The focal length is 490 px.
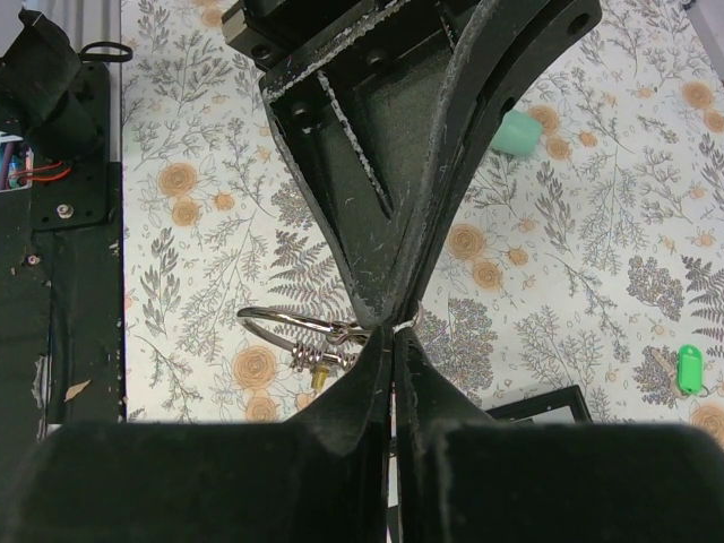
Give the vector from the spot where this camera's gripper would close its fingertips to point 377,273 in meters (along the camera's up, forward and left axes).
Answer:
(0.019, 0.003, 0.005)

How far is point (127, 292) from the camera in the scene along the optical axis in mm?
478

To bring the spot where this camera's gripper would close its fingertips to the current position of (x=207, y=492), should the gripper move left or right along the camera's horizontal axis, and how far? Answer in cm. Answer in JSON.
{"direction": "left", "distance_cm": 2.0}

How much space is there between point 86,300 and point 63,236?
0.072 meters

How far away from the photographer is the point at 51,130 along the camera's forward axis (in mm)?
470

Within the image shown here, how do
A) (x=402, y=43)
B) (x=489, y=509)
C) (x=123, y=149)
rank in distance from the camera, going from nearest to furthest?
(x=489, y=509)
(x=402, y=43)
(x=123, y=149)

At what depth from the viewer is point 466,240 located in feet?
1.619

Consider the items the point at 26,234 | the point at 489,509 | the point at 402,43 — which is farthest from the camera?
the point at 26,234

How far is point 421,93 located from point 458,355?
343mm

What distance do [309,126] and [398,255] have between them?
54mm

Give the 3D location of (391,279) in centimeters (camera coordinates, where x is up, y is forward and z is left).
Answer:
(-0.3, 14.9, -0.9)

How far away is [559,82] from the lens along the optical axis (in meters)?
0.564

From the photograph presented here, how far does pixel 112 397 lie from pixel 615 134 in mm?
584

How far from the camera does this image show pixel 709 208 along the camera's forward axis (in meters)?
0.505

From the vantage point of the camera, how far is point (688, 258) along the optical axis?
48.5cm

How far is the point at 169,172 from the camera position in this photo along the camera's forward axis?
1.716 ft

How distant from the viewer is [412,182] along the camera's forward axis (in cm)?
14.6

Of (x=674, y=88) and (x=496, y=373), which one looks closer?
(x=496, y=373)

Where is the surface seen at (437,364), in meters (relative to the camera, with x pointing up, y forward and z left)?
(-0.087, 0.450, -0.071)

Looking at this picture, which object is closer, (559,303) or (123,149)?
(559,303)

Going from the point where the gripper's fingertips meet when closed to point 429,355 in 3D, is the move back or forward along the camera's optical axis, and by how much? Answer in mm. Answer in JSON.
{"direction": "forward", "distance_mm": 305}

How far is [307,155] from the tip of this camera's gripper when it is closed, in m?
0.065

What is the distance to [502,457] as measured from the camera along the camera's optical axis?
31 mm

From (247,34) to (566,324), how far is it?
412 millimetres

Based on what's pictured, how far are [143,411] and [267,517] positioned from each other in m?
0.462

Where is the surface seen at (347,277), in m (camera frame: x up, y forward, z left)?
(-0.002, 0.157, 0.004)
